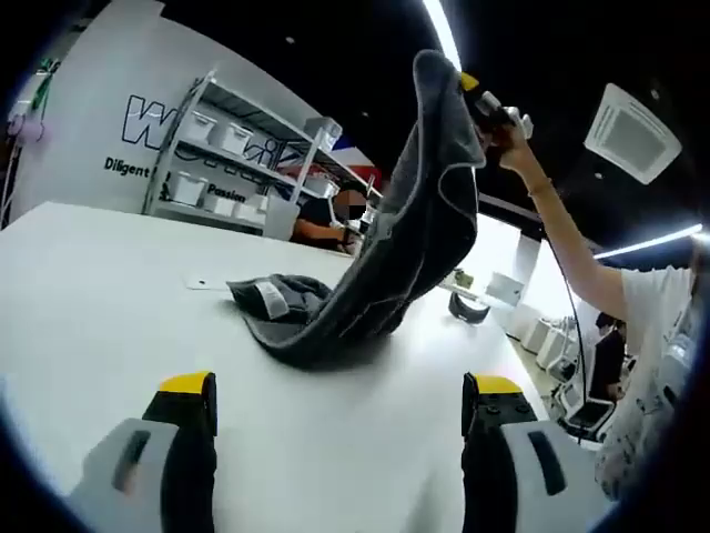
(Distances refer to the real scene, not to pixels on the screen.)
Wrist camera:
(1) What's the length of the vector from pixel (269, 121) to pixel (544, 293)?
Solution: 6.79 m.
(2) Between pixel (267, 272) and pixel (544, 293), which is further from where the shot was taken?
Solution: Pixel (544, 293).
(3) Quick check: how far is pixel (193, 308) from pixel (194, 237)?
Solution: 0.47 m.
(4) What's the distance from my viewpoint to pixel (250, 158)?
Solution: 2.50 m.
